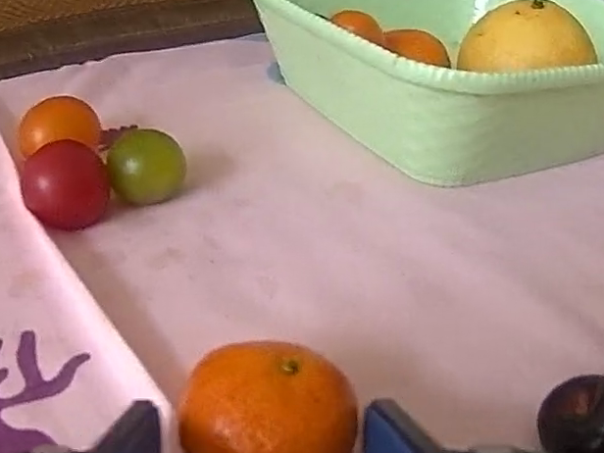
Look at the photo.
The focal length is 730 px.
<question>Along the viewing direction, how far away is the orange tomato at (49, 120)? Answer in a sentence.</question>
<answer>Seen from the camera, the orange tomato at (49, 120) lies at a depth of 26.2 centimeters.</answer>
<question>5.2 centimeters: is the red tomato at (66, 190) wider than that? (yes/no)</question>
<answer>No.</answer>
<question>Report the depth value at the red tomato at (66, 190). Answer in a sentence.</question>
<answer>Measured from the camera, the red tomato at (66, 190) is 23.1 centimeters away.</answer>
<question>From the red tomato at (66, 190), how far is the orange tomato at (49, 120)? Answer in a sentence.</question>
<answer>The actual distance between the red tomato at (66, 190) and the orange tomato at (49, 120) is close to 4.6 centimeters.</answer>
